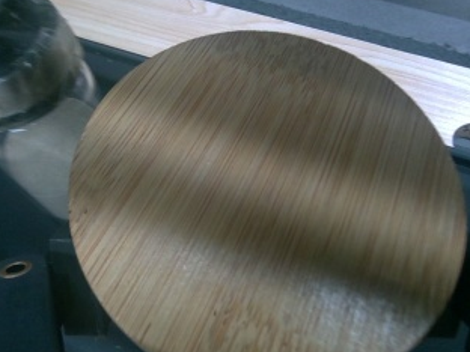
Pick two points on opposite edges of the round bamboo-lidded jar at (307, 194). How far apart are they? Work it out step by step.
Actual span ≈ 8.2 cm
Endpoints: (70, 194), (461, 194)
Span in pixels = 461 − 70 = 391 px
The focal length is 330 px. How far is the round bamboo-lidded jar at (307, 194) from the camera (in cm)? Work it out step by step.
Depth = focal length × actual span / span in pixels = 330 × 8.2 / 391 = 6.9 cm
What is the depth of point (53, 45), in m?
0.11
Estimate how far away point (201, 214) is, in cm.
6.7
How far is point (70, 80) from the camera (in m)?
0.12
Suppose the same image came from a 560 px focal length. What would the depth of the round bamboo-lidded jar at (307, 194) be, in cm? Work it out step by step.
Depth = focal length × actual span / span in pixels = 560 × 8.2 / 391 = 11.7 cm
